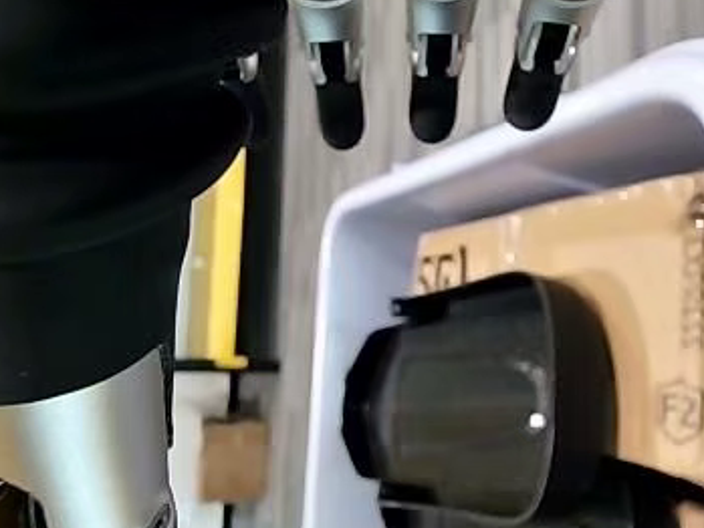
> Work out how much farther the point at (x=561, y=420) lies from the camera than the point at (x=571, y=23) does.
A. 0.100 m
B. 0.160 m
B
> In this photo, does the point at (x=577, y=260) lie less than 0.5 m from the point the shot was taken from?
A. Yes
B. No
A
> How far into the scene is the point at (x=95, y=436), counting from the camera?
A. 0.079 m
B. 0.045 m
A
> The point at (x=553, y=218) and the point at (x=335, y=43): which of them is farther from the lens?
A. the point at (x=553, y=218)
B. the point at (x=335, y=43)
A
> Tell me the distance between the camera and the point at (x=170, y=240).
A. 0.142 m
B. 0.072 m
B
